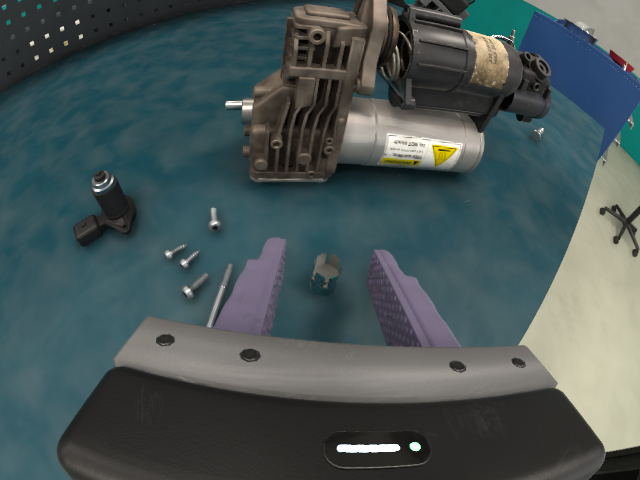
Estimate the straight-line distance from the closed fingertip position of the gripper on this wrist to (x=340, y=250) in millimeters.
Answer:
51

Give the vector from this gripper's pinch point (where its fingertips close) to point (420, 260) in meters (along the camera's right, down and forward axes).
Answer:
(0.075, 0.003, 0.053)

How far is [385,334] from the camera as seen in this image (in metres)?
0.136

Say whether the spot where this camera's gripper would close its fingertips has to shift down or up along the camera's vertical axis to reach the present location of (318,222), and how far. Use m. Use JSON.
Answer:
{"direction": "up", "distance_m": 0.028}

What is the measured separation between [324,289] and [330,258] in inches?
0.82

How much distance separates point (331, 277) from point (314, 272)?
2.0 cm

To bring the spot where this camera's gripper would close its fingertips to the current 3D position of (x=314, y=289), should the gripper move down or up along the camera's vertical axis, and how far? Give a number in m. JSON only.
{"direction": "down", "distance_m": 0.020}

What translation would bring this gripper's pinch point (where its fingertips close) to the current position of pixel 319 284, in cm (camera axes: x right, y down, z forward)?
(-0.5, 1.5, 1.3)

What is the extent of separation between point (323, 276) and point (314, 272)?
18mm

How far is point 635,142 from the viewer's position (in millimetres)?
2313

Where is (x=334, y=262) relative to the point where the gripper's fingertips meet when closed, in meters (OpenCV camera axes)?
(0.005, 0.001, 0.019)

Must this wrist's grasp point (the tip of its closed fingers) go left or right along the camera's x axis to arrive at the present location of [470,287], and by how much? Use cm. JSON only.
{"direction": "right", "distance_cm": 11.7}

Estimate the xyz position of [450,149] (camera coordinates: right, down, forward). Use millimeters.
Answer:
(118, -82, 256)

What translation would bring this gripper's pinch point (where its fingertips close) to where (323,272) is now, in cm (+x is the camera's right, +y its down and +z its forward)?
(-0.2, 0.8, 2.1)

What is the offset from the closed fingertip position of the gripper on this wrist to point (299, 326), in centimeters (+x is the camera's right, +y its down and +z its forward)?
(-1.8, 4.3, 1.2)

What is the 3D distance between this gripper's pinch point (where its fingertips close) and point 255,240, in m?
0.072

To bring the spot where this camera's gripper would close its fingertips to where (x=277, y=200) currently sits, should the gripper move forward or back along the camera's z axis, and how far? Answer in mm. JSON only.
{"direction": "forward", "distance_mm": 71}

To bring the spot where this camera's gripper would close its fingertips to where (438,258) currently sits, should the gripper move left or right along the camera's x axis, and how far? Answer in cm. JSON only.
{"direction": "right", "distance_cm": 9.2}

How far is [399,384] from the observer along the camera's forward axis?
0.061 m

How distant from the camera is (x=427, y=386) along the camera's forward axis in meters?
0.061
